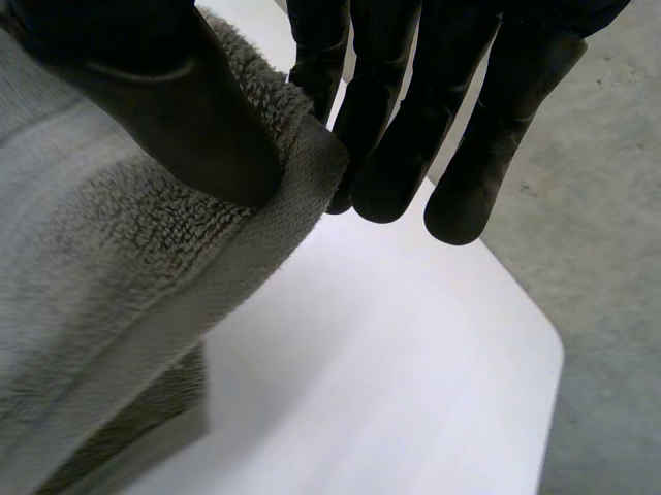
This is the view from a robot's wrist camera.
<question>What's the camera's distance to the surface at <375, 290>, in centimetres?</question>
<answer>roughly 46.1cm</answer>
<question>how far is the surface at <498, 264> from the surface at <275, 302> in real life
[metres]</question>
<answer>roughly 0.444m</answer>
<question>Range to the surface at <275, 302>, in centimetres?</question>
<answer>roughly 37.1cm</answer>
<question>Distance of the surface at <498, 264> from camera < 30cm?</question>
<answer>no</answer>
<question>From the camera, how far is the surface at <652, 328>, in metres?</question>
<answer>roughly 0.588m</answer>
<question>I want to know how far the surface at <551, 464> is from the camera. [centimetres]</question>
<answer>roughly 75.1cm</answer>
